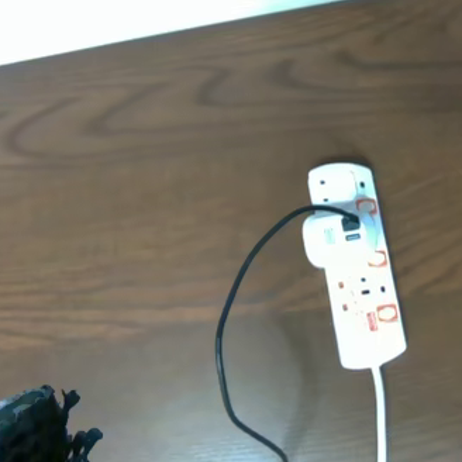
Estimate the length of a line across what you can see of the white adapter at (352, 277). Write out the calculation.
Physical size: about 20.9 cm
Edge pixels: (329, 163), (371, 367)
Apparent size = sqrt((371 - 329)^2 + (367 - 163)^2) = 208 px
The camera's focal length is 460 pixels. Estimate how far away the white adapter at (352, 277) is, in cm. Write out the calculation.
Depth = focal length * physical size / apparent size = 460 * 20.9 / 208 = 46.2 cm
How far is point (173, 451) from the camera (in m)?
0.47
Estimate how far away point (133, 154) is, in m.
0.53
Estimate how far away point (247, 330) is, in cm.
48.3
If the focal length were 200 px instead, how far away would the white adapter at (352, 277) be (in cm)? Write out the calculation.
Depth = focal length * physical size / apparent size = 200 * 20.9 / 208 = 20.1 cm
